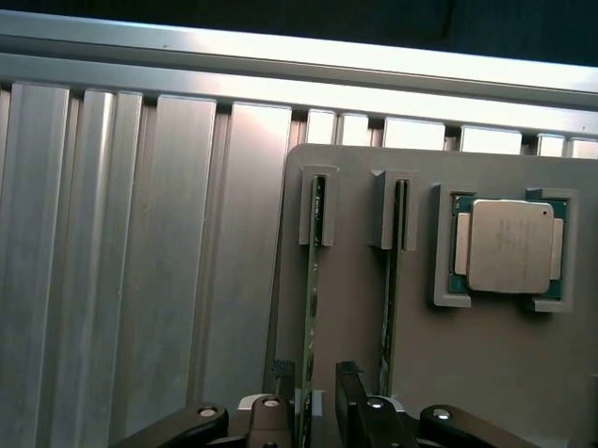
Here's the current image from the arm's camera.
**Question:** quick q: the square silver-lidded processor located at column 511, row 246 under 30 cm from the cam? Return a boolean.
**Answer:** true

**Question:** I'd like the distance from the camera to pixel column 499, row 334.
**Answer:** 18.3 cm

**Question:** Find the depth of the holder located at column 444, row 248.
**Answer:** 17.3 cm

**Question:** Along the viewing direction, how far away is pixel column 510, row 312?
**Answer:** 18.3 cm

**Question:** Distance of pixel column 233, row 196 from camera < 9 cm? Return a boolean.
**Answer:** false

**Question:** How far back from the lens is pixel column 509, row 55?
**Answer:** 103.6 cm

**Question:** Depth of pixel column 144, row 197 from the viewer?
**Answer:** 19.5 cm

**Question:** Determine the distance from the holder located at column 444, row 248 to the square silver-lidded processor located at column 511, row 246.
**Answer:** 3.0 cm

